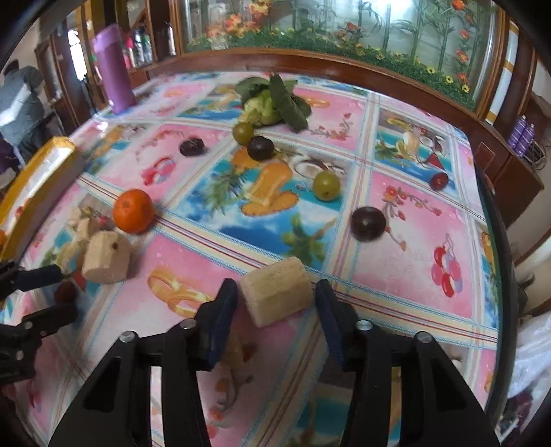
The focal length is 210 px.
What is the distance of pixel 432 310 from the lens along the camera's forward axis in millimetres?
114

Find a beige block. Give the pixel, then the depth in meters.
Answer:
[277, 296], 0.099 meters

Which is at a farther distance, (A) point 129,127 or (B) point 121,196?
(A) point 129,127

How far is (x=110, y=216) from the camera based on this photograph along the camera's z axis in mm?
159

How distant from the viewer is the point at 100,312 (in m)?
0.110

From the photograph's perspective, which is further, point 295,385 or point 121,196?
point 121,196

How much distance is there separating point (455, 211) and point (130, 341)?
285mm

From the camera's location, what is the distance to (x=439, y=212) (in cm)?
16.7

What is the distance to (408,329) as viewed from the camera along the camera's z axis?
0.109 m

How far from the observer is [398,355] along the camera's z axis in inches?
2.41

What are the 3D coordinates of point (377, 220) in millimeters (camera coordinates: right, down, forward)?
(72, -7, 135)

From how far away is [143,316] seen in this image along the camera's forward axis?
113 millimetres

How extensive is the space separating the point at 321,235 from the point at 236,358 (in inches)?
3.98

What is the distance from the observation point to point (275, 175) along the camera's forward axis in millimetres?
186

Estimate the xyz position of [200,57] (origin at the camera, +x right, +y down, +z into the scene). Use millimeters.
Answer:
(-442, -1047, 908)

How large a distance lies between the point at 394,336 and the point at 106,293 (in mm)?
184

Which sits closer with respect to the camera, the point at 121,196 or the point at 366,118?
the point at 121,196

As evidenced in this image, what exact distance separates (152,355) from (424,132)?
37.0 centimetres
